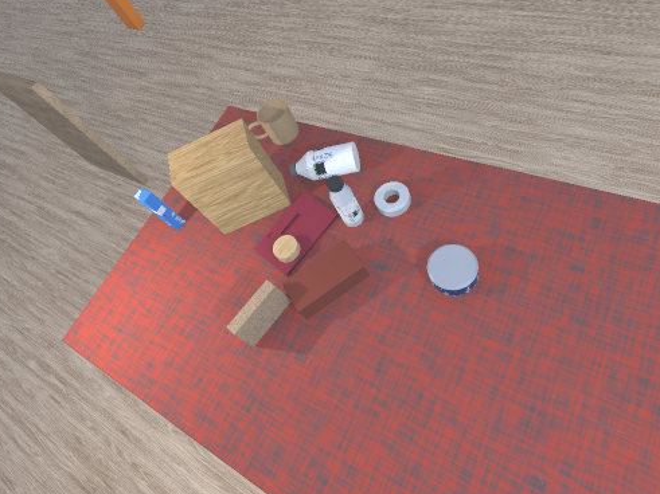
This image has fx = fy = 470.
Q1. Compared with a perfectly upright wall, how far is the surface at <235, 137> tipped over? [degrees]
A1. 90 deg

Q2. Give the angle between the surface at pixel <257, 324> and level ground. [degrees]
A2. 90 deg

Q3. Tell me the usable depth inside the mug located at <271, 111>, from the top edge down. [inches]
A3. 2.9 in

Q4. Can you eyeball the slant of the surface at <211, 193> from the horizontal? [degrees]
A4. 90 deg

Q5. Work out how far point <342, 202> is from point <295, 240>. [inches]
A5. 5.5 in

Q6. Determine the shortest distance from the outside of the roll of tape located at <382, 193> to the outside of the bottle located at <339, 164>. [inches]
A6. 2.5 in

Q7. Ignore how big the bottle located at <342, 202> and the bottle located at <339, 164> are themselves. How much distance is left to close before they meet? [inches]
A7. 3.0 in

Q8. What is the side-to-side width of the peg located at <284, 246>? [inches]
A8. 2.0 in

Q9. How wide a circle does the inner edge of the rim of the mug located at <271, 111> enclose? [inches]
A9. 2.7 in

